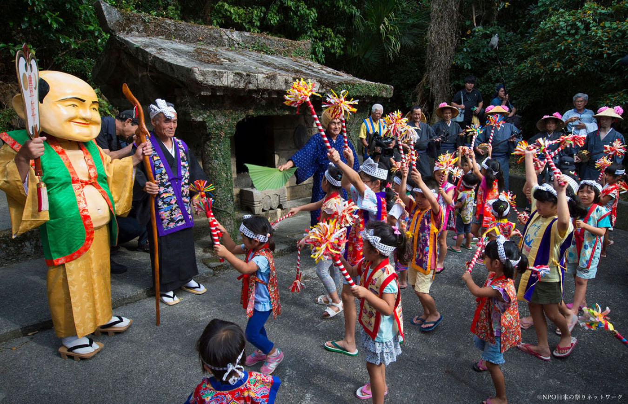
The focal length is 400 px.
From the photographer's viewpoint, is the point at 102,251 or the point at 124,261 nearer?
the point at 102,251

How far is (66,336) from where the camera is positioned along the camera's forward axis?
3287 mm

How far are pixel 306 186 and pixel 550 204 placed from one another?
5469 mm

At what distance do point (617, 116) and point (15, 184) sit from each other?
7.92 m

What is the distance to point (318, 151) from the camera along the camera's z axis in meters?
4.95

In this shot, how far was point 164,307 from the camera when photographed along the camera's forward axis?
4219 millimetres

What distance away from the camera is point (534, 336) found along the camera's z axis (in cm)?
368

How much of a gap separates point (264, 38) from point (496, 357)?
6782mm

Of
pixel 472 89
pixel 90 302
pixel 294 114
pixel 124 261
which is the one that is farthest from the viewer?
pixel 472 89

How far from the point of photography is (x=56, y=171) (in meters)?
3.17

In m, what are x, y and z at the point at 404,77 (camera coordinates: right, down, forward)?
(3.18, -4.37, 14.02)

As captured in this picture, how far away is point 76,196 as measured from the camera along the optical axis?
326 cm

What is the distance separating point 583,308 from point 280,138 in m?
6.14

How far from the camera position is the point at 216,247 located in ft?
8.25

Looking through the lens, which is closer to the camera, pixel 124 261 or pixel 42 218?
pixel 42 218

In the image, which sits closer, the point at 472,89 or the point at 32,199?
the point at 32,199

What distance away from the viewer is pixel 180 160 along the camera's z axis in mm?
4164

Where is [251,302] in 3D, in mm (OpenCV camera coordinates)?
(-474, 761, 3016)

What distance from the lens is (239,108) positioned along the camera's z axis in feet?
18.4

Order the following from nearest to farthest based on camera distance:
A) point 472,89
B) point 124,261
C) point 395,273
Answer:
point 395,273, point 124,261, point 472,89

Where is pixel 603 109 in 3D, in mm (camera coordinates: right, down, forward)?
(4794, -1527, 6605)

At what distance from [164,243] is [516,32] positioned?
41.5ft

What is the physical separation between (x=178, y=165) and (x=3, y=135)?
1.45 meters
